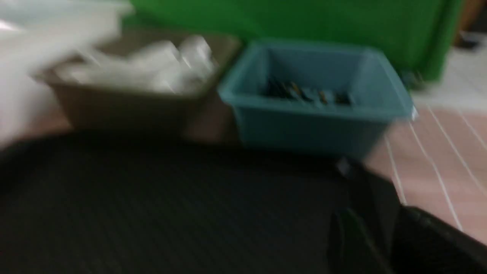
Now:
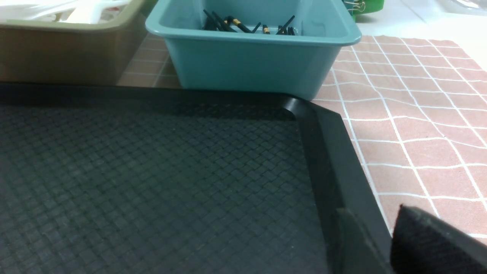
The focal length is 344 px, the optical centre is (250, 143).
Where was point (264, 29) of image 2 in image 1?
[319, 92]
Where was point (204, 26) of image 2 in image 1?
[266, 93]
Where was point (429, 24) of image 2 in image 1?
out of view
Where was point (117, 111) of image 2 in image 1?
[185, 161]
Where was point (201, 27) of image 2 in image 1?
[263, 93]
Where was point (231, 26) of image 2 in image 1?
[290, 91]
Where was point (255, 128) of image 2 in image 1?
[307, 186]
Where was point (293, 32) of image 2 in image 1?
[349, 100]
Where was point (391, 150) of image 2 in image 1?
hidden
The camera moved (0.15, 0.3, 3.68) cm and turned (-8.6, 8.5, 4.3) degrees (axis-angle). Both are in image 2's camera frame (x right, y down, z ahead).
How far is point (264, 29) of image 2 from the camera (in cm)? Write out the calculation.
Same point in image 1: (319, 92)
Lens distortion: small
Without the rotation = (319, 92) rotated by (8.6, -8.5, -4.3) degrees = (262, 36)
Parallax in y = 36 - 29 = 7 px, too small to triangulate
Estimated depth ~ 58.7 cm
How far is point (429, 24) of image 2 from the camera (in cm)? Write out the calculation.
Same point in image 1: out of view, so can't triangulate
Estimated depth ~ 65.4 cm
